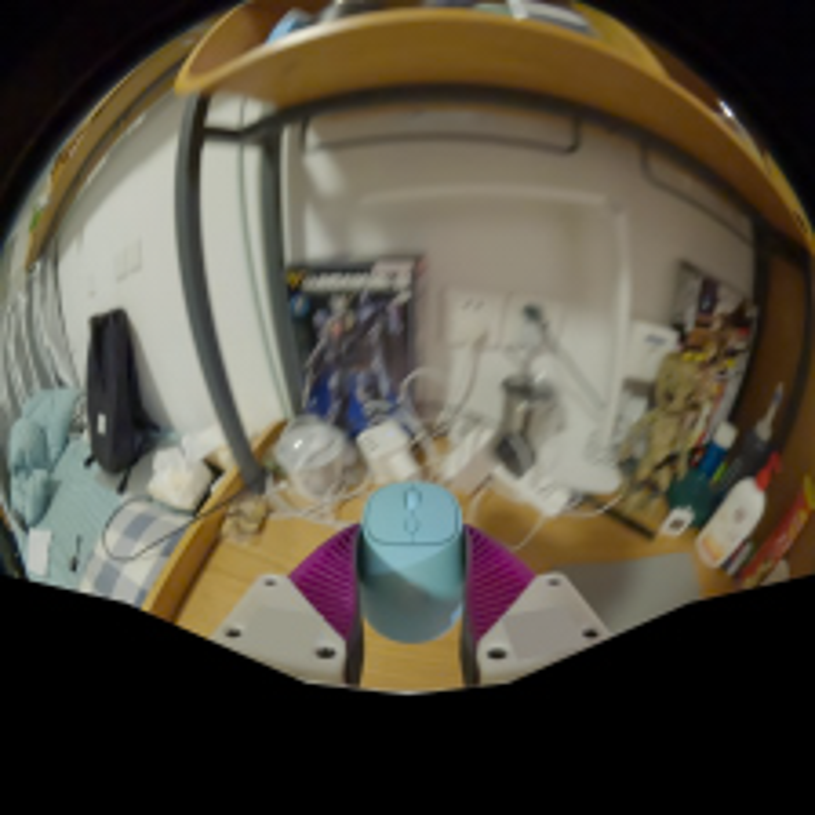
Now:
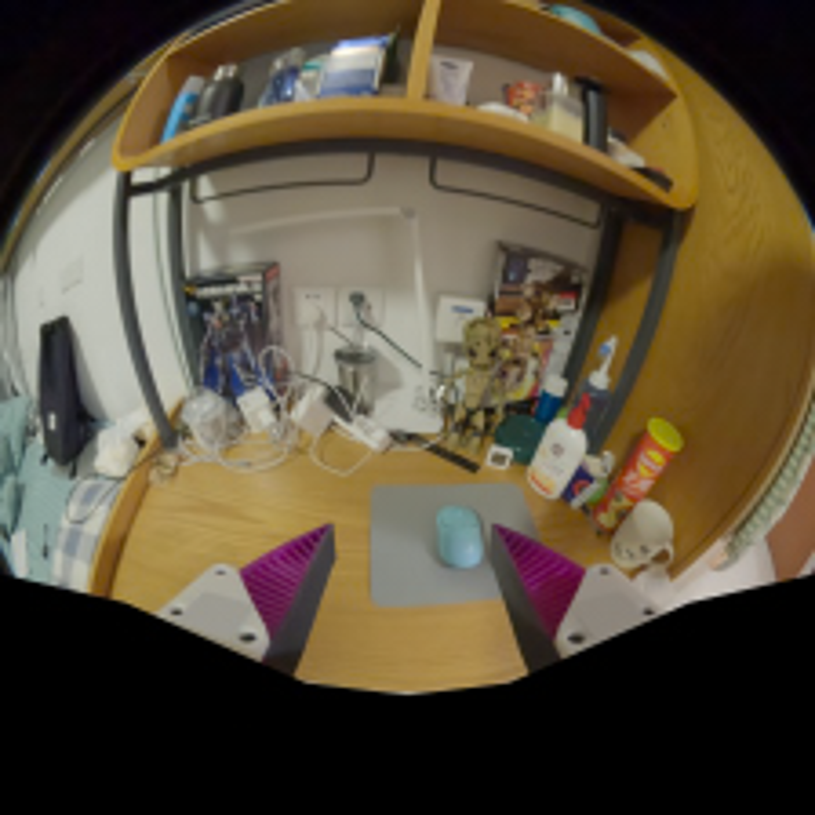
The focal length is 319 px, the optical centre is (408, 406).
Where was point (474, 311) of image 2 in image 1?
[667, 342]
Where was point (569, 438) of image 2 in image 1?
[753, 501]
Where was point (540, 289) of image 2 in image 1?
[725, 322]
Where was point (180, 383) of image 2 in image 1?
[273, 406]
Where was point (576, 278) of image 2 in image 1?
[749, 312]
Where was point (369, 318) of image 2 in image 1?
[548, 340]
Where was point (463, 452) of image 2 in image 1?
[641, 516]
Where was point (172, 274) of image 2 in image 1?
[266, 257]
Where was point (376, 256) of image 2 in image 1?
[557, 259]
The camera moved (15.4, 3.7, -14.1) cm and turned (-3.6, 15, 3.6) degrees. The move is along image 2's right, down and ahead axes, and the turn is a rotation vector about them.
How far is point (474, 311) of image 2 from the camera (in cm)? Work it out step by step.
Match in image 1: (667, 342)
Lens distortion: too large to triangulate
Estimated depth ≈ 57.0 cm
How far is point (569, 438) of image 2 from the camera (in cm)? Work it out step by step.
Match in image 1: (753, 501)
Lens distortion: too large to triangulate
Estimated depth ≈ 44.1 cm
